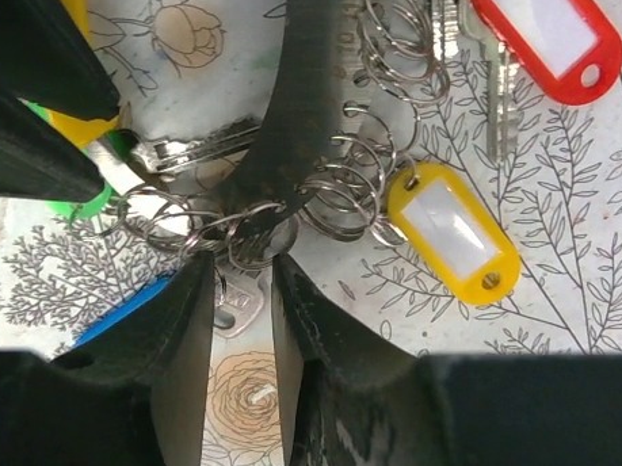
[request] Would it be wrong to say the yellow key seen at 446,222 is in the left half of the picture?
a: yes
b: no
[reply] a
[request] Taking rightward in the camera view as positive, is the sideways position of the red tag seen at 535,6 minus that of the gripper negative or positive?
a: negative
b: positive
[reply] b
